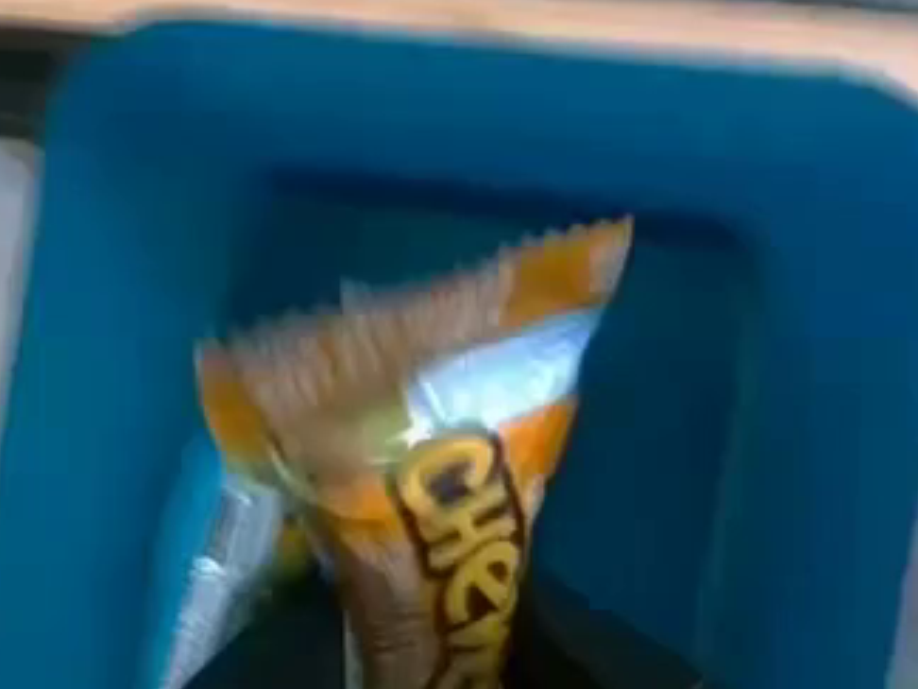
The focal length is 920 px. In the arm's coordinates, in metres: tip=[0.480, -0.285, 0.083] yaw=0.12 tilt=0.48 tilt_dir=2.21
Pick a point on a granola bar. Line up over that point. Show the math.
Granola bar: at (420, 508)
Spot straight below the gripper: (419, 596)
Error right in the image ~ 0.004 m
Error up in the image ~ 0.011 m
Image right, in the arm's axes = (cos(yaw), sin(yaw)) = (cos(0.12), sin(0.12)) = (0.993, 0.120)
Image up, in the arm's axes = (-sin(yaw), cos(yaw)) = (-0.120, 0.993)
Move = error right * image right + error up * image up = 0.004 * (0.993, 0.120) + 0.011 * (-0.120, 0.993) = (0.003, 0.011) m
Target = tip + move = (0.480, -0.285) + (0.003, 0.011) = (0.483, -0.274) m
Distance to move = sqrt(0.003**2 + 0.011**2) = 0.011 m
Lined up before the move (within 0.02 m)? 0.011 < 0.02, so yes
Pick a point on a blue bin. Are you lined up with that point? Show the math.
Blue bin: at (828, 497)
Spot straight below the gripper: (419, 596)
Error right in the image ~ 0.054 m
Error up in the image ~ 0.012 m
Image right, in the arm's axes = (cos(yaw), sin(yaw)) = (cos(0.12), sin(0.12)) = (0.993, 0.120)
Image up, in the arm's axes = (-sin(yaw), cos(yaw)) = (-0.120, 0.993)
Move = error right * image right + error up * image up = 0.054 * (0.993, 0.120) + 0.012 * (-0.120, 0.993) = (0.052, 0.018) m
Target = tip + move = (0.480, -0.285) + (0.052, 0.018) = (0.532, -0.267) m
Distance to move = sqrt(0.052**2 + 0.018**2) = 0.055 m
Lined up (within 0.02 m)? 0.055 >= 0.02, so no
